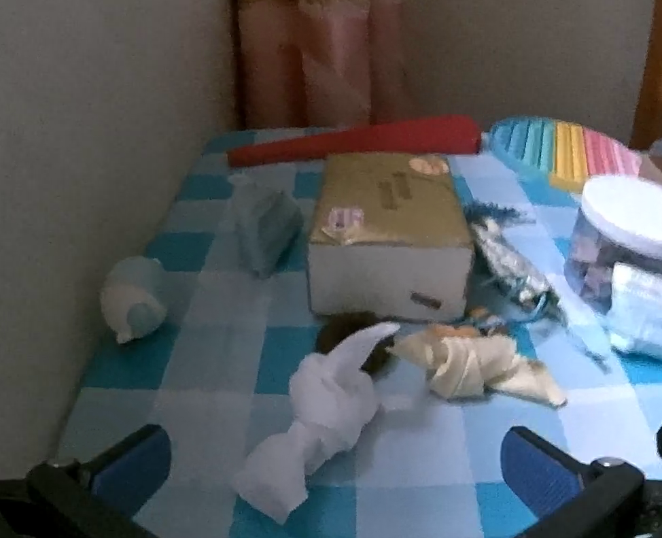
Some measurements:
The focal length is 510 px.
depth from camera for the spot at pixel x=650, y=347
Somewhere near 26.2 centimetres.
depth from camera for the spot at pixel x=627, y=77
Somewhere near 109.1 centimetres.
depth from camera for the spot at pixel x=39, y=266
Somewhere near 23.2 centimetres.
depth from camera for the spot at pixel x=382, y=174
Somewhere near 34.1 centimetres.
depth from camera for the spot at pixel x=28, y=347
Somewhere near 22.0 centimetres.
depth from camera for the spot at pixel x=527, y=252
Somewhere near 37.2 centimetres.
